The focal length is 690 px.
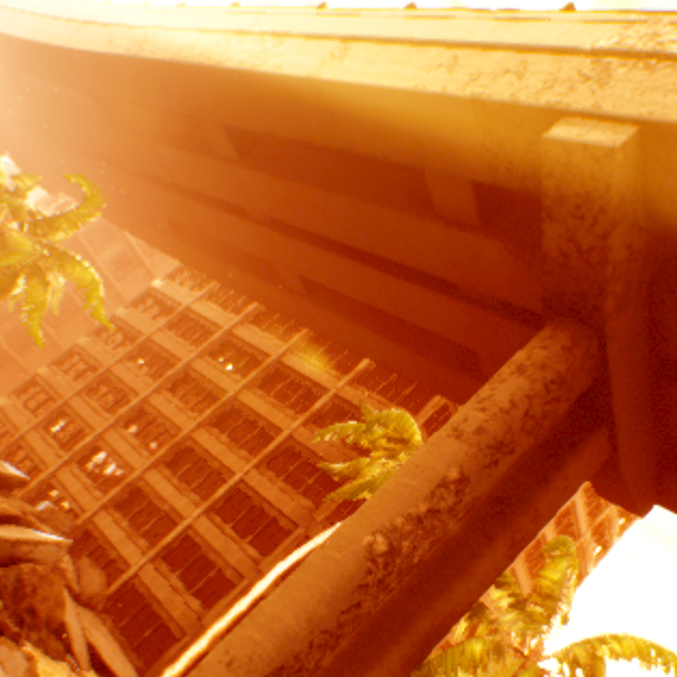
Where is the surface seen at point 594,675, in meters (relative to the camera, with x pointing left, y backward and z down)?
(-6.30, -15.24, 8.26)

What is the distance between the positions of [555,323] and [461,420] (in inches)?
124

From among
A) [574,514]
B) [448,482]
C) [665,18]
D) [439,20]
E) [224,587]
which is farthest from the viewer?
[574,514]

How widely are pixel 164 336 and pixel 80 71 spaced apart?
1449 centimetres

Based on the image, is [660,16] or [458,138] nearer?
[660,16]

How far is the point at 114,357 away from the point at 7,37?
53.8 ft

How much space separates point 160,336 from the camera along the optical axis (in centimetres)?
4292

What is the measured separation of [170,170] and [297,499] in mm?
15487

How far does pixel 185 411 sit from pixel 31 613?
65.3 feet

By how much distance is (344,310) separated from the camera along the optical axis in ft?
95.2

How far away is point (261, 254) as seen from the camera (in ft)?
102

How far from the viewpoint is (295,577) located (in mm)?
12234

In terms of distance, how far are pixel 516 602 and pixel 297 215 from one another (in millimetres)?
15704

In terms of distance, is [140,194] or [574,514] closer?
[140,194]

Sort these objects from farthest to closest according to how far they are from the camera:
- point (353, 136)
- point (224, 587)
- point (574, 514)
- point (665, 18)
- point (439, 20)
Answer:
point (574, 514), point (224, 587), point (353, 136), point (439, 20), point (665, 18)

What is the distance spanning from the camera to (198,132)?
30.6m

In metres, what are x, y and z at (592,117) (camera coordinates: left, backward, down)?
(-4.72, -13.32, -3.95)

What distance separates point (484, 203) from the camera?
18030mm

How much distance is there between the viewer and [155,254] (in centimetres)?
6036

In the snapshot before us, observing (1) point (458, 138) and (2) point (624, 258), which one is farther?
(1) point (458, 138)

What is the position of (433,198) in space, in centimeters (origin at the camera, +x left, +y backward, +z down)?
(-260, -1923, -355)

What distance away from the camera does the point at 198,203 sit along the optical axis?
3297cm

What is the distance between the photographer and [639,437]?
16.9 m
